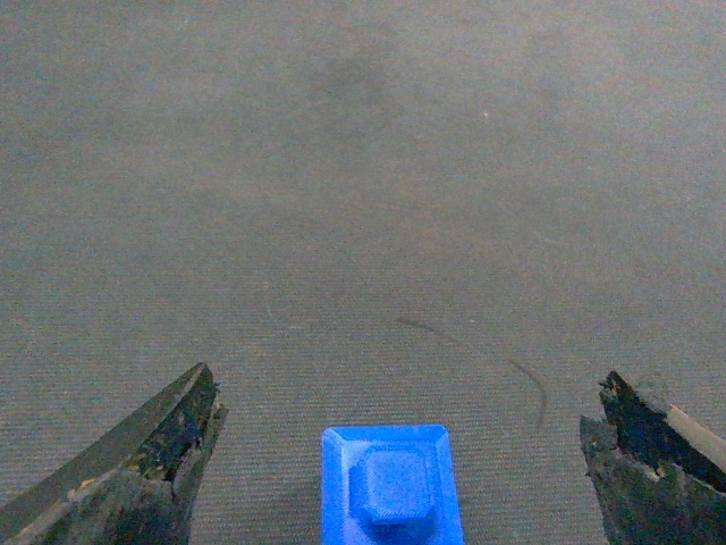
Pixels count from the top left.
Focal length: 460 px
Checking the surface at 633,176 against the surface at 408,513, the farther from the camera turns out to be the surface at 633,176.
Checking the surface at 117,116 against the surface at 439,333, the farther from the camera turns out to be the surface at 117,116.
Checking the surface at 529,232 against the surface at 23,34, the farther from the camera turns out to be the surface at 23,34.
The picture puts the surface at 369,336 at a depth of 10.5 inches.
